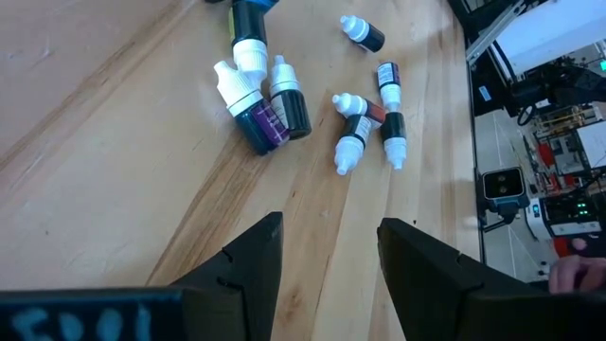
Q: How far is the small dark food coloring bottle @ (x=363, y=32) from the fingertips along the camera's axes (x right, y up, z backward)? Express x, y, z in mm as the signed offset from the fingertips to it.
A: (27, 109, -86)
